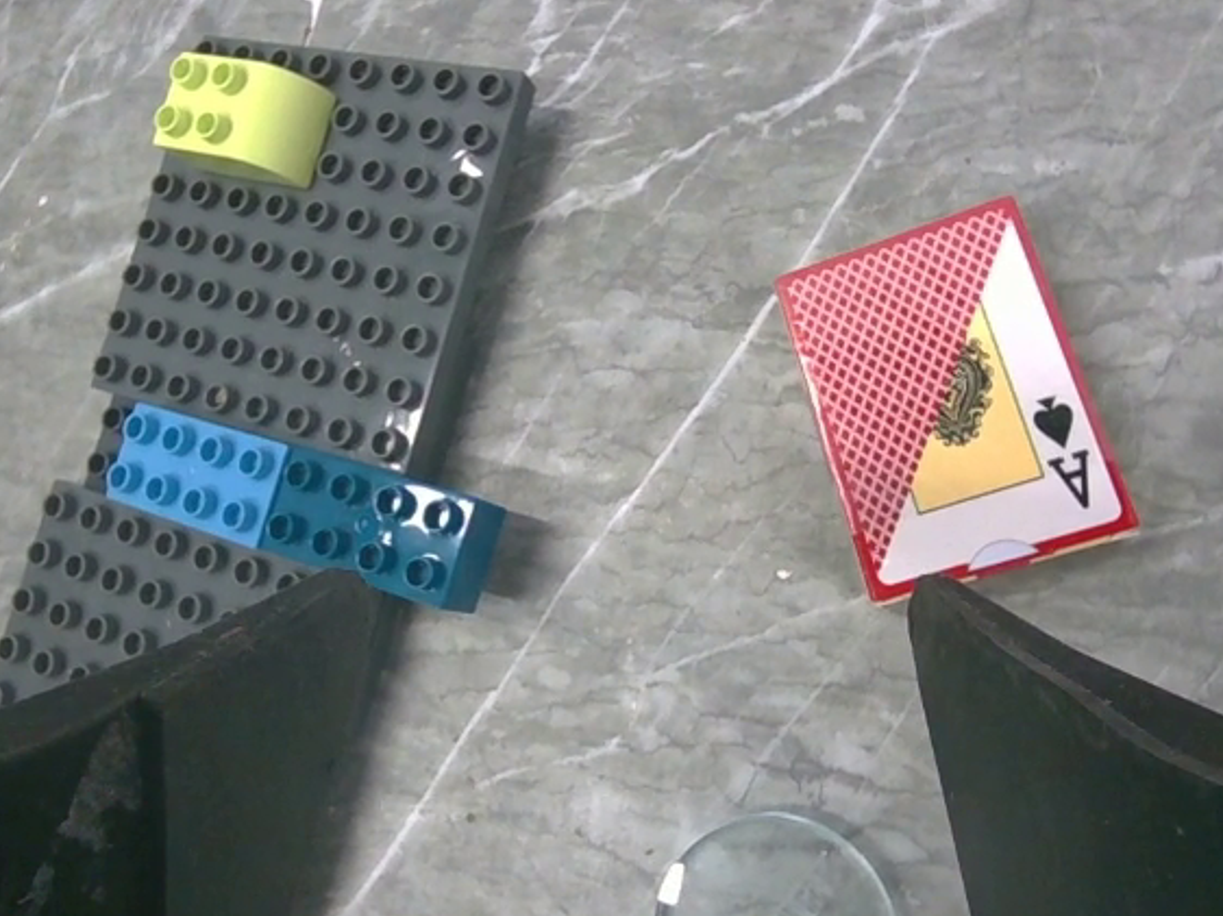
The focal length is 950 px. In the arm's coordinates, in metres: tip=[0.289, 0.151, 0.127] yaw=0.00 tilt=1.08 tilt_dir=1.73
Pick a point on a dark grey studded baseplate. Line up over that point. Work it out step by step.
Dark grey studded baseplate: at (290, 320)
Going straight down, the gripper lands at: (775, 617)
Offset right in the image ≈ -0.144 m
Offset up in the image ≈ 0.092 m
Image right, in the arm's axes = (cos(yaw), sin(yaw)) = (cos(0.00), sin(0.00)) = (1.000, 0.000)
Image up, in the arm's axes = (-sin(yaw), cos(yaw)) = (0.000, 1.000)
Move = offset right × image right + offset up × image up = -0.144 × (1.000, 0.000) + 0.092 × (0.000, 1.000) = (-0.144, 0.092) m
New position = tip + move = (0.289, 0.151) + (-0.144, 0.092) = (0.145, 0.243) m
Distance to move = √((-0.144)² + 0.092²) = 0.171 m
Lined up already (within 0.02 m)? 0.171 ≥ 0.02, so no
